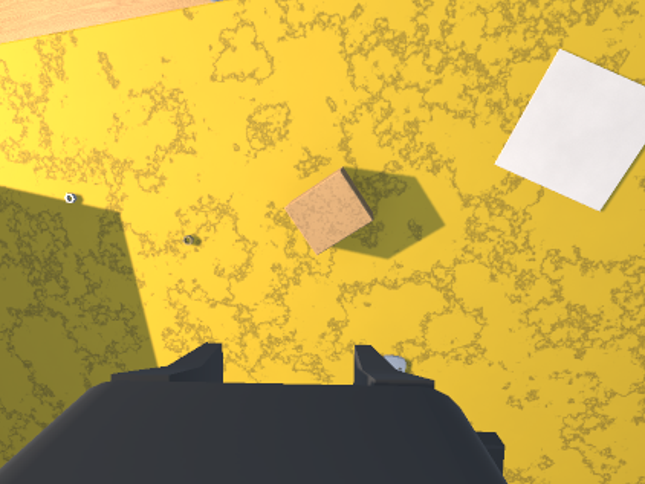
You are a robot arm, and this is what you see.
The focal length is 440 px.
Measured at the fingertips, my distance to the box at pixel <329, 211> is 256 mm.
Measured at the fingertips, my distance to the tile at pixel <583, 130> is 365 mm.
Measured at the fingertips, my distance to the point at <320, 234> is 257 mm.
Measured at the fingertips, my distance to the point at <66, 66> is 421 mm.
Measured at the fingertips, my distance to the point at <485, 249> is 327 mm.
